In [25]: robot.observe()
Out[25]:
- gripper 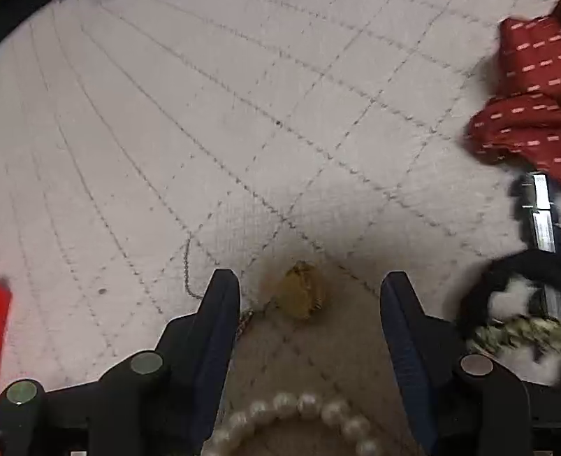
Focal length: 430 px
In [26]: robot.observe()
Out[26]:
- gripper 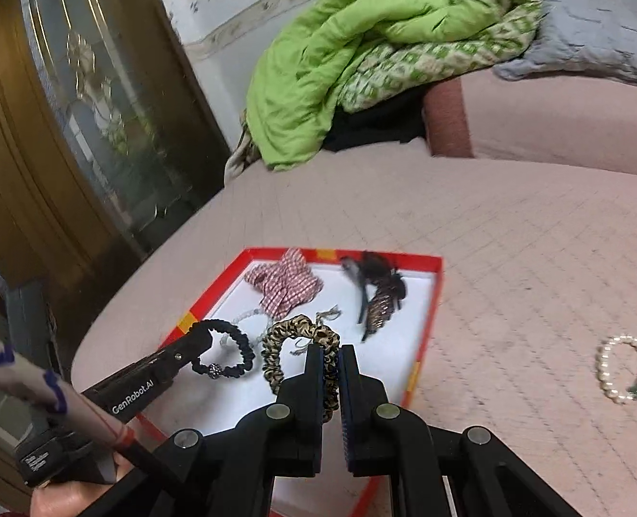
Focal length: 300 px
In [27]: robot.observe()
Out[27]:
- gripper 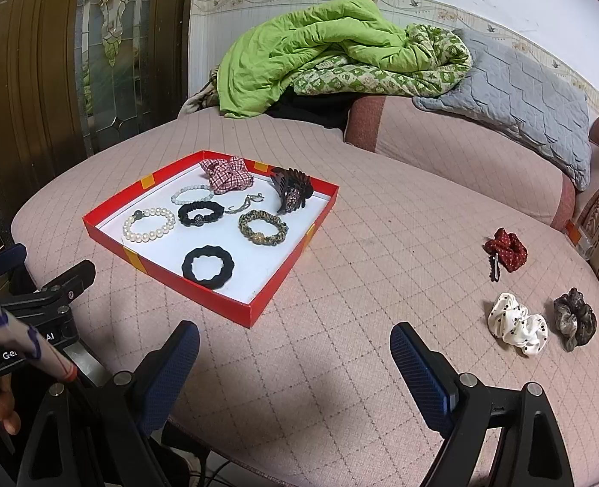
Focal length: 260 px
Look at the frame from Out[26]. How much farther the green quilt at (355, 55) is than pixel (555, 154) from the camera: 183 millimetres.
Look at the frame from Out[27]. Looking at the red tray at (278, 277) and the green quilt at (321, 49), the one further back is the green quilt.
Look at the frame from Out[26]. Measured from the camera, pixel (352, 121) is 649 millimetres away.
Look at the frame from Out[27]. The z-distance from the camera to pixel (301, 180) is 362 millimetres.
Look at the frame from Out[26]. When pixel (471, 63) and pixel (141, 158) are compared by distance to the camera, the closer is pixel (471, 63).
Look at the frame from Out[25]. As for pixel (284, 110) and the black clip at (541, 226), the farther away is pixel (284, 110).
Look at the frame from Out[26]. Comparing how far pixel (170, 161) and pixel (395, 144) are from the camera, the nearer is pixel (395, 144).
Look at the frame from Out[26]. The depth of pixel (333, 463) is 171 millimetres.
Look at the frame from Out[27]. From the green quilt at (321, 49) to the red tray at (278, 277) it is 785 millimetres.
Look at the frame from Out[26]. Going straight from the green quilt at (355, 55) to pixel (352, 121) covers 178 millimetres.
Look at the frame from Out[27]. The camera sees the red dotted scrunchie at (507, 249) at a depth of 334 millimetres.
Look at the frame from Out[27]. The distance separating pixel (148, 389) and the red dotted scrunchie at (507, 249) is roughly 476 millimetres.
